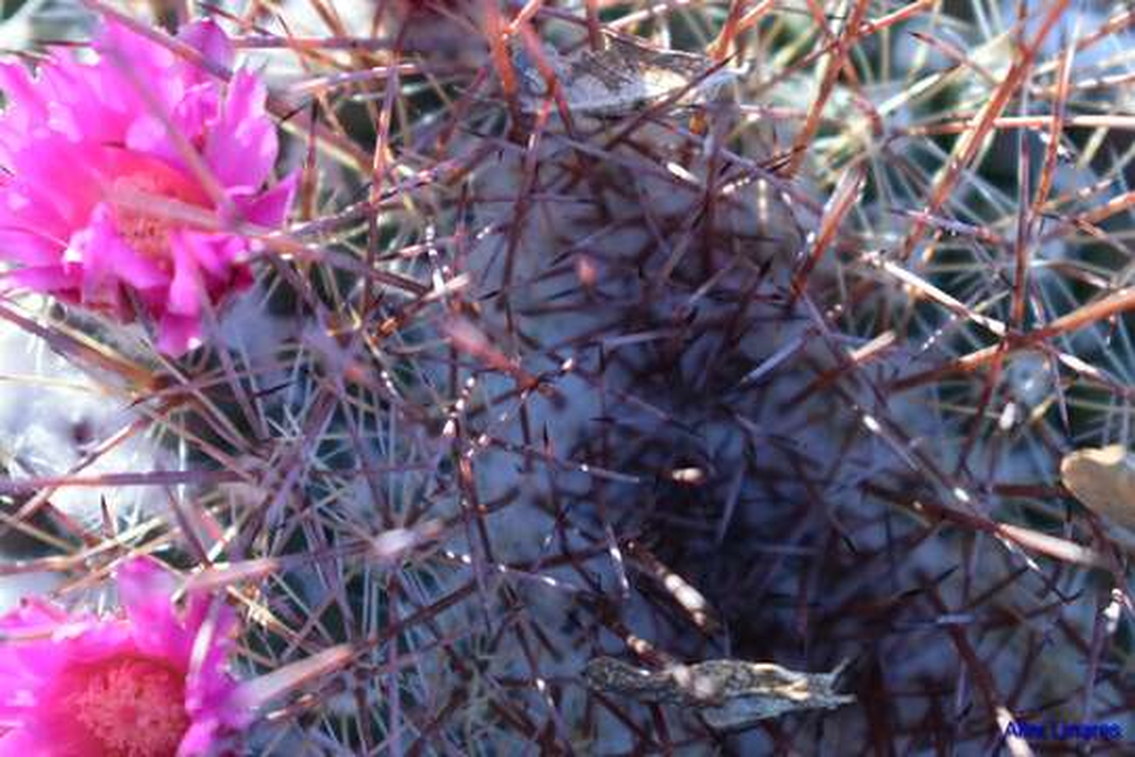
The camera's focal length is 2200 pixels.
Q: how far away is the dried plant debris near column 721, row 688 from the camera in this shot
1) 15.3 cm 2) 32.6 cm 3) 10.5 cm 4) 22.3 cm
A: 1) 15.3 cm
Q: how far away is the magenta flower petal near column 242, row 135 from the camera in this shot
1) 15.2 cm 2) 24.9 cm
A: 1) 15.2 cm
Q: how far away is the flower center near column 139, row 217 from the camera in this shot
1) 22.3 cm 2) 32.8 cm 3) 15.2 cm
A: 3) 15.2 cm
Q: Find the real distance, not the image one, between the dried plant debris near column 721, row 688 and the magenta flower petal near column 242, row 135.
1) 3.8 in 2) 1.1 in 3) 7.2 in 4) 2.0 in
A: 4) 2.0 in
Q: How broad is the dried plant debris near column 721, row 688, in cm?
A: 0.5 cm.
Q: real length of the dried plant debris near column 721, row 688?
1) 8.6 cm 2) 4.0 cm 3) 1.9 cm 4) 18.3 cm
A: 3) 1.9 cm
